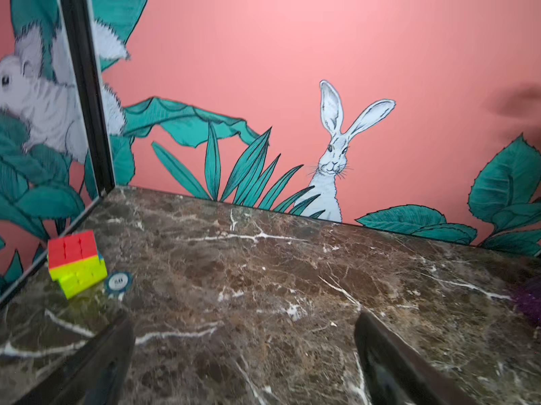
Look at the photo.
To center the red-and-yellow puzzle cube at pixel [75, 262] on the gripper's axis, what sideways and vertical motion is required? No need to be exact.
Left 22 cm and down 12 cm
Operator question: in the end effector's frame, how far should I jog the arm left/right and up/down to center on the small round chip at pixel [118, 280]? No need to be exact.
Left 19 cm and down 18 cm
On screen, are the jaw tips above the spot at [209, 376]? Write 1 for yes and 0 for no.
1
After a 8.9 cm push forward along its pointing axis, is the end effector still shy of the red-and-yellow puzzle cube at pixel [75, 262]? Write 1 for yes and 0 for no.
1
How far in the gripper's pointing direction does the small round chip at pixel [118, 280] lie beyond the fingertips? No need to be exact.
19 cm
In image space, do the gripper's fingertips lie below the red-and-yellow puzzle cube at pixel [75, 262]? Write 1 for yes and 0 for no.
1
